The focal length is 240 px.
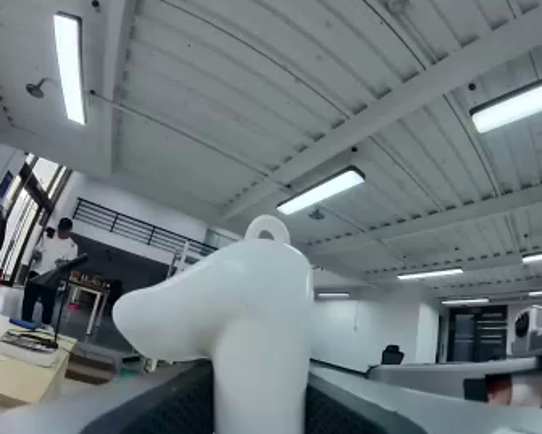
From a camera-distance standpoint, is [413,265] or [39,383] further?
[413,265]

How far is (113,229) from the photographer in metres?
5.966

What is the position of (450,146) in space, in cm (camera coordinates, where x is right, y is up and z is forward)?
(165.5, 68.2, 199.1)

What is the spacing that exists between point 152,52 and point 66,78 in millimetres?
708

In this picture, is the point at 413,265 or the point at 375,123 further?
the point at 413,265

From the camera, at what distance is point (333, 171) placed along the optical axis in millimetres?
2722

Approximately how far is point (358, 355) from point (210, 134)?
20.855 feet

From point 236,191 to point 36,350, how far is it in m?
3.023

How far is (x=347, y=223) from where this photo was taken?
377.7 cm

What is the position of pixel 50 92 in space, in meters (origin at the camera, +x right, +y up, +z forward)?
(-2.361, 1.471, 1.938)

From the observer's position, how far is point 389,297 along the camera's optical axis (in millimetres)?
5699

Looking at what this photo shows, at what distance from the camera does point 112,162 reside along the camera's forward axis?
9.269ft

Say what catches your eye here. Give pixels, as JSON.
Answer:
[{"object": "soap dish", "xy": [250, 357]}]

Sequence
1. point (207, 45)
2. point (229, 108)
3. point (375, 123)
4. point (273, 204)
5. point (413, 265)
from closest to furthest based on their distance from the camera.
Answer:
point (207, 45), point (375, 123), point (229, 108), point (273, 204), point (413, 265)

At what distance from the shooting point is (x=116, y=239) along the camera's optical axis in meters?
5.935

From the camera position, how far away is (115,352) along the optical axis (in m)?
2.675

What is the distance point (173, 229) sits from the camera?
6239 mm

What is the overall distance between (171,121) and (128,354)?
3.107 meters
